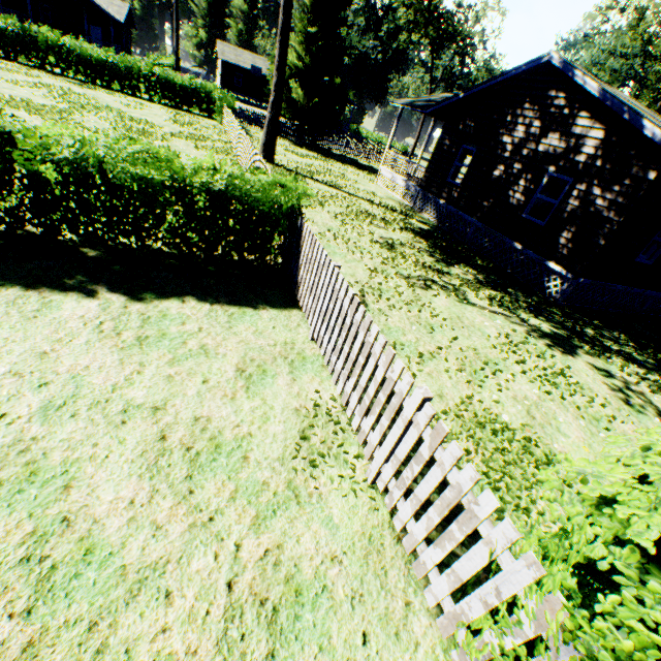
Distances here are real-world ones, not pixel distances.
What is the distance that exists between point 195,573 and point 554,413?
593cm

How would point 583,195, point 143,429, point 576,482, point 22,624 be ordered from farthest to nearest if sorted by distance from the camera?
point 583,195, point 576,482, point 143,429, point 22,624

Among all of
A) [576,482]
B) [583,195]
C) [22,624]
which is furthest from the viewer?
[583,195]

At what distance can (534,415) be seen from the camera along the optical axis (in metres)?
5.56

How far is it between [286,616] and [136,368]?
120 inches

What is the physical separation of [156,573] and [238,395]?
193cm

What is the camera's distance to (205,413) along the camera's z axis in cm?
376

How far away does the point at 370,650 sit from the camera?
2486 mm

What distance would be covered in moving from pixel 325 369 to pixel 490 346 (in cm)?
411

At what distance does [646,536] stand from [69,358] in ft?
16.8

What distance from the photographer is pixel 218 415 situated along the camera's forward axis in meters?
3.79

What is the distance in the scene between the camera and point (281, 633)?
2.42m

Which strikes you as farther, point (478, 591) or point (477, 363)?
point (477, 363)

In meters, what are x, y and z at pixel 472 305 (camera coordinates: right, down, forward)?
(3.83, -0.68, 8.92)

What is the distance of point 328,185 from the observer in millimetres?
16656

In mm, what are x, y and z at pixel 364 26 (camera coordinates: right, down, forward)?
(6198, -56168, 61031)

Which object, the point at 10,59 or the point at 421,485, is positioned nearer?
the point at 421,485

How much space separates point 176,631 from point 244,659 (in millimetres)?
505

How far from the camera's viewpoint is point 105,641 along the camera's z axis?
214 cm

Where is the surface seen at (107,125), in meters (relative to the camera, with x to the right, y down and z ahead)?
(-9.33, -8.60, 13.86)

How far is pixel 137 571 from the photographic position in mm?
2475

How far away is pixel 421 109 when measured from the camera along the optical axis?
56.3ft

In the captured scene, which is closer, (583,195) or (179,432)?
(179,432)
